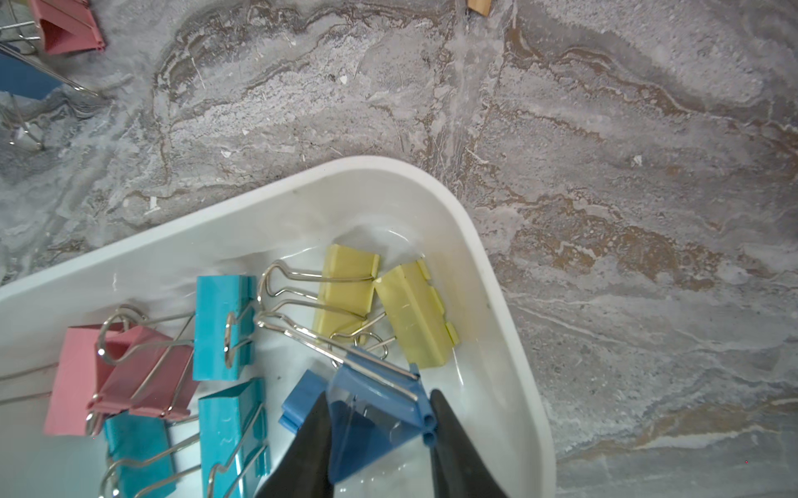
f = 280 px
open gripper how much for the yellow clip at 428,339?
=> 0.032 metres.
What is the distance between the camera and the blue clip at 222,329?
=> 0.149 metres.
